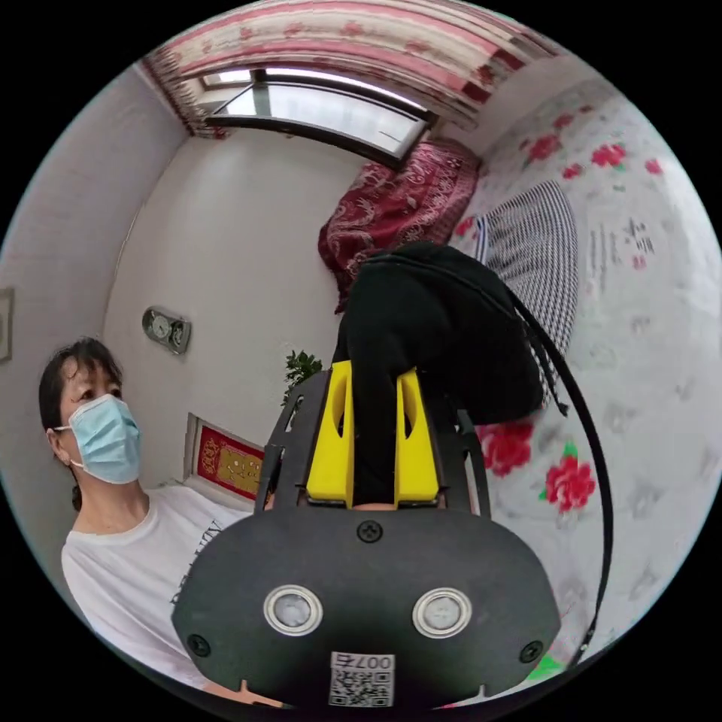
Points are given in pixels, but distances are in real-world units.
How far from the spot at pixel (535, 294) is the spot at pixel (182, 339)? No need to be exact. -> 2.1 metres
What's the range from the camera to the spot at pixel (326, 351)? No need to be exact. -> 1.6 metres
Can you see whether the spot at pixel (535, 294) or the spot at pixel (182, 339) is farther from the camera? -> The spot at pixel (182, 339)
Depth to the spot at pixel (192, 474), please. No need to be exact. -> 1.7 metres
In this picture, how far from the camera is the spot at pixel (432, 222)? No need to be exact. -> 0.9 metres
